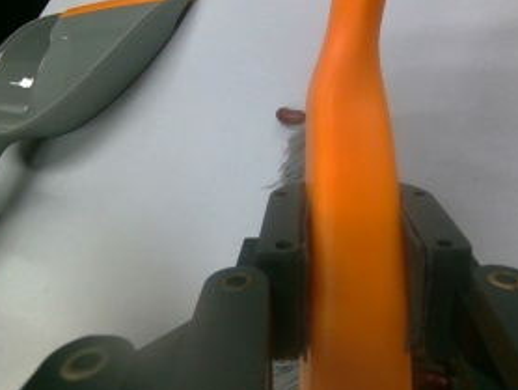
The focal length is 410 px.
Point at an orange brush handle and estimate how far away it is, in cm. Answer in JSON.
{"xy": [358, 364], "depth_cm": 7.4}
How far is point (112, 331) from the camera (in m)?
0.186
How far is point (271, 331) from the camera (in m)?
0.062
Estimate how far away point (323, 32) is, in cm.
20.6
